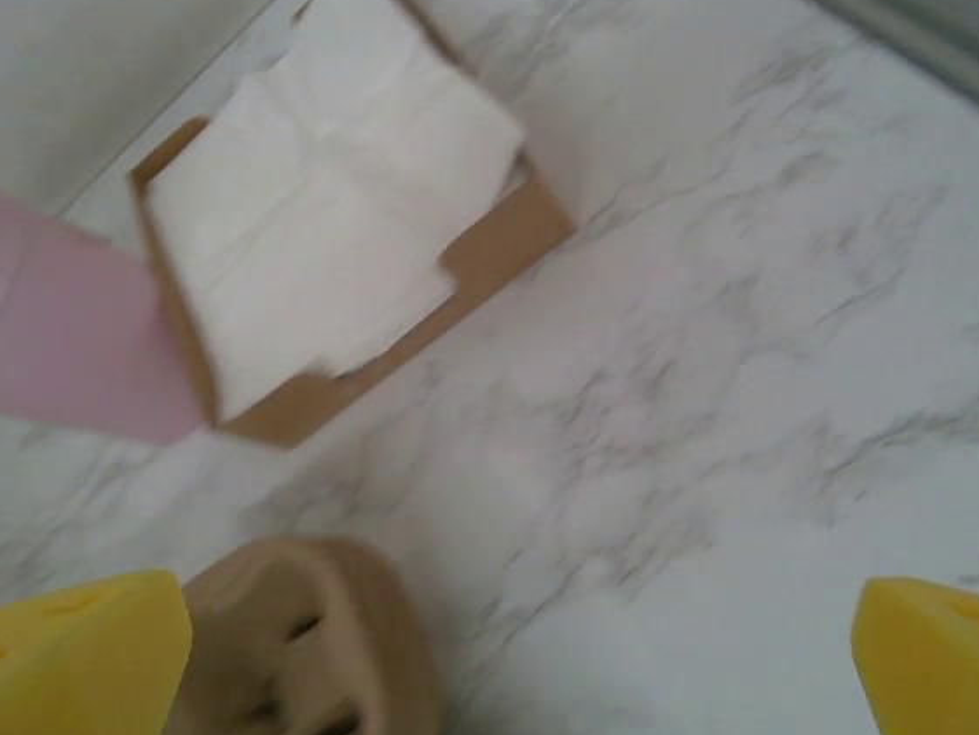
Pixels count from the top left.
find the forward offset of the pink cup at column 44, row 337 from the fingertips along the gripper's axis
roughly 22.7cm
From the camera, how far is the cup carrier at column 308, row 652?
roughly 29.7cm
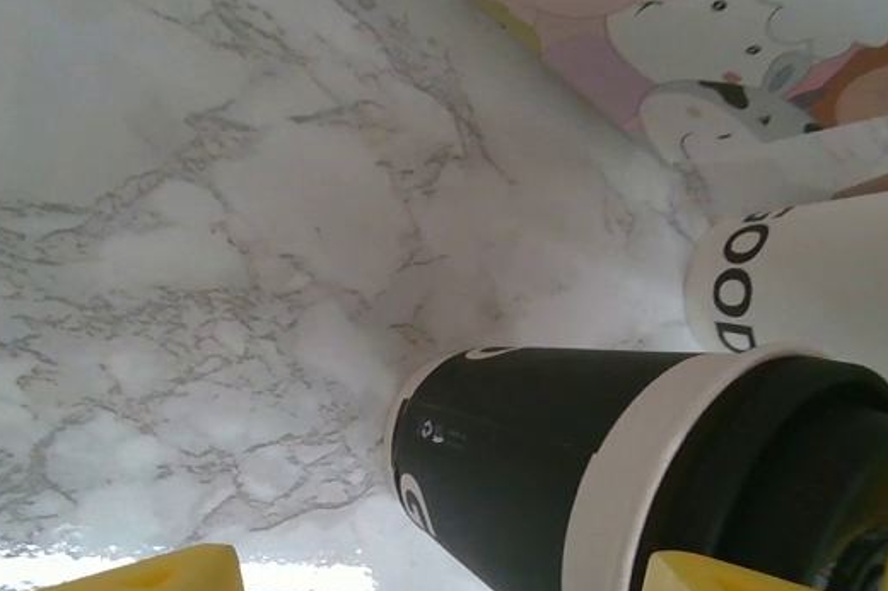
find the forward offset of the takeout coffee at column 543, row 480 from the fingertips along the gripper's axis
roughly 4.2cm
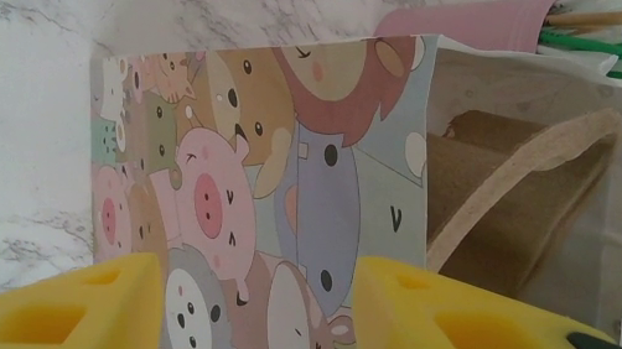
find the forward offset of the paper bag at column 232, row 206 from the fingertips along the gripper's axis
roughly 8.6cm
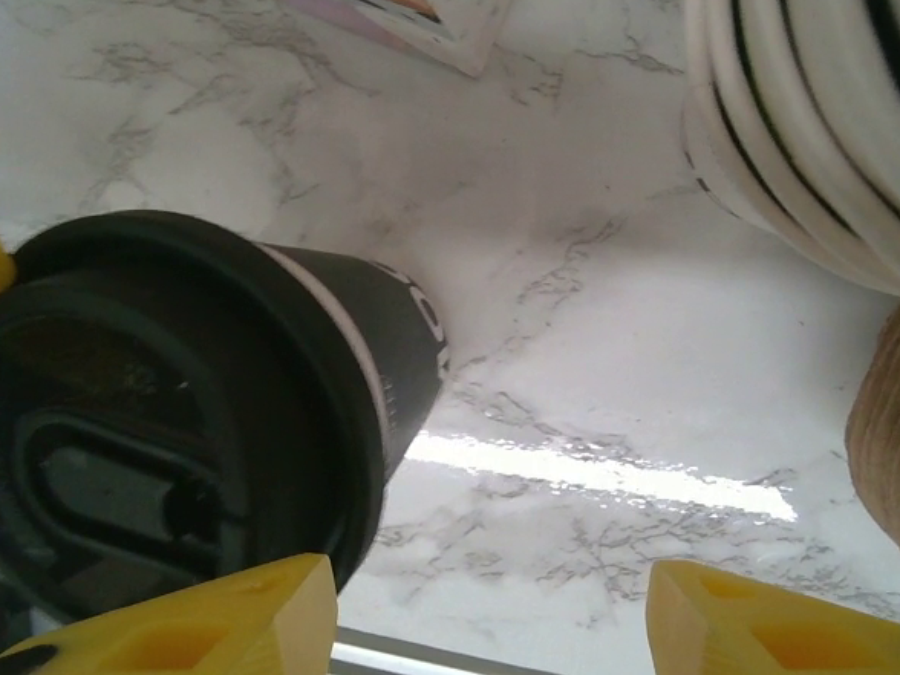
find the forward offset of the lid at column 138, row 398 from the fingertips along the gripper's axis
roughly 1.7cm
